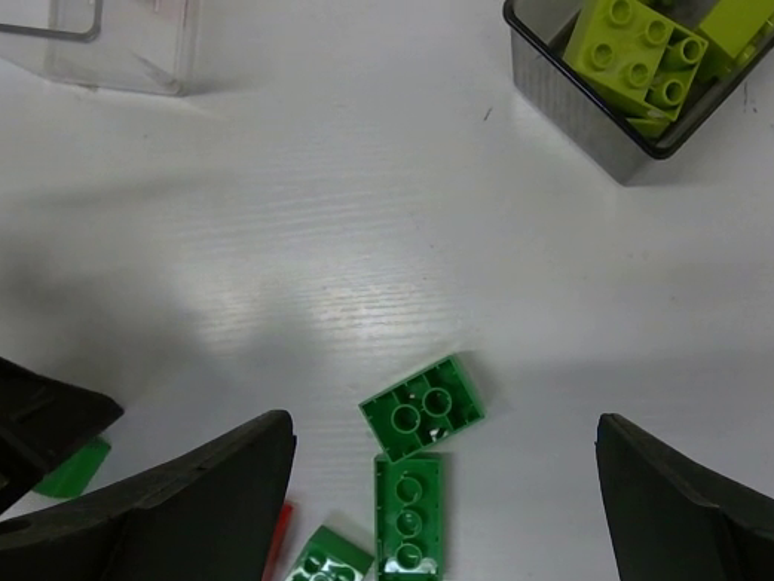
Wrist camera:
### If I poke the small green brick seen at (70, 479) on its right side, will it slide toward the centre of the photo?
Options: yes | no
no

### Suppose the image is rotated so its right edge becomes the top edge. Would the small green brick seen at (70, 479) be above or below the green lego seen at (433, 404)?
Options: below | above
below

